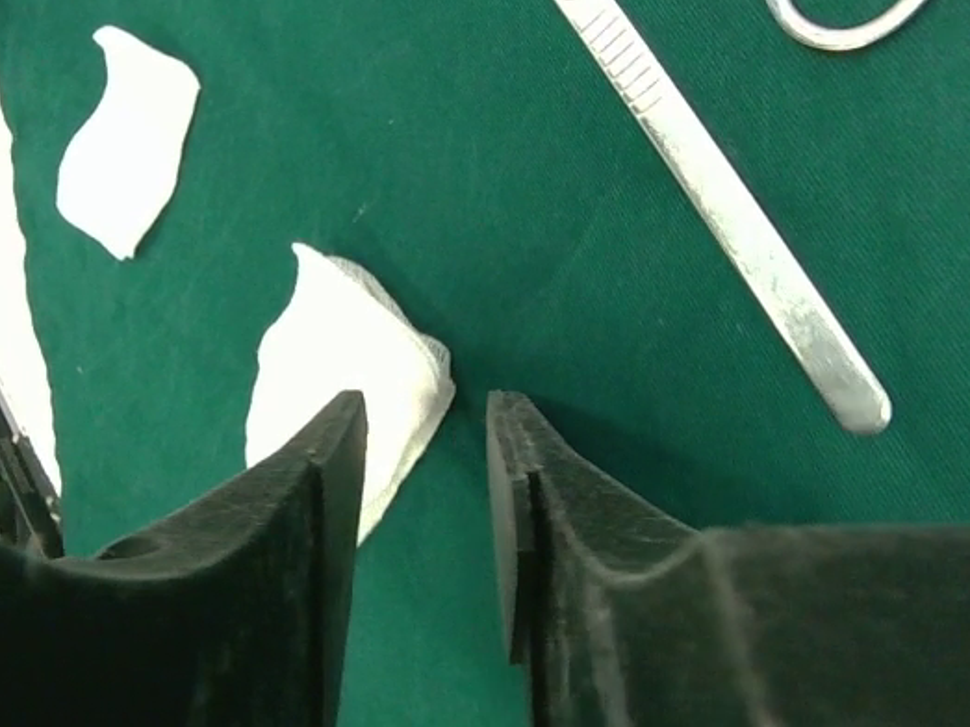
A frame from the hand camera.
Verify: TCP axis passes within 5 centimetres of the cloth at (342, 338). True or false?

true

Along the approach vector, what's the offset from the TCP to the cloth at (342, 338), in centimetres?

about 2.9 centimetres

